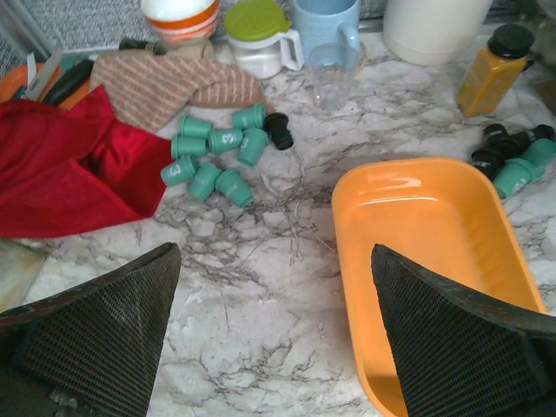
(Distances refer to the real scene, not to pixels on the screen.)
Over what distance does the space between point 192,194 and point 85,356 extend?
13.49 inches

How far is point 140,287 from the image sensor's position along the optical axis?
0.359 ft

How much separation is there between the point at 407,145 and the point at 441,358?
1.315ft

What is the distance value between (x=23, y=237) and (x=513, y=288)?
1.688ft

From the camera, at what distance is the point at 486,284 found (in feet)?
1.129

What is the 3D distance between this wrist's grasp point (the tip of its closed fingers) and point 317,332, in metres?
0.232

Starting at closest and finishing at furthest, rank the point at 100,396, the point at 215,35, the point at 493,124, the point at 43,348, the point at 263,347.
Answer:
the point at 43,348, the point at 100,396, the point at 263,347, the point at 493,124, the point at 215,35

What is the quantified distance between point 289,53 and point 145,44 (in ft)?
0.693

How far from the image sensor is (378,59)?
0.520 m

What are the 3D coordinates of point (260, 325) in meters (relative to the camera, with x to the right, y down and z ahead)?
(-0.018, 0.121, 0.357)

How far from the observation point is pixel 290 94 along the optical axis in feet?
1.645

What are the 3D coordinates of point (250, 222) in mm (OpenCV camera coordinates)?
(-33, 16, 412)

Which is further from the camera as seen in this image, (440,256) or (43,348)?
(440,256)

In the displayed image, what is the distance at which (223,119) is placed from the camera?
48.7 centimetres

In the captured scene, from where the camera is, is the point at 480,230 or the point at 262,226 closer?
the point at 480,230

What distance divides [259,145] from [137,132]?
17.7cm

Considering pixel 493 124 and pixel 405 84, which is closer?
pixel 493 124

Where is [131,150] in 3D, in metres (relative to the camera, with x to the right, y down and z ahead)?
(-0.199, -0.081, 0.462)

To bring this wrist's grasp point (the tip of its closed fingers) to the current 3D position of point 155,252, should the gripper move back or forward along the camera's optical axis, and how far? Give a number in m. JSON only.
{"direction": "back", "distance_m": 0.020}

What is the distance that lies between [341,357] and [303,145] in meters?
0.264

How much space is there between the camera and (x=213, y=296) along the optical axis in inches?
14.76

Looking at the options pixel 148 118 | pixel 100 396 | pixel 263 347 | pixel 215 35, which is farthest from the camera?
pixel 215 35

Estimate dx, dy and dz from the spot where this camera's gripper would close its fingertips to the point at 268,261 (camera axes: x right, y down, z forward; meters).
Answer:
(-0.004, 0.041, 0.238)

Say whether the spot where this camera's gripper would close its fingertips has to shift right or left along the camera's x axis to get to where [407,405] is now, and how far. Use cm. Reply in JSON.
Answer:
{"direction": "right", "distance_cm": 4.8}

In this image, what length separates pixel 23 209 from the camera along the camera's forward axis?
1.275ft

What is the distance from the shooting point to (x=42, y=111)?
49.8 centimetres

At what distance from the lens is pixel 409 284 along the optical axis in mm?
107
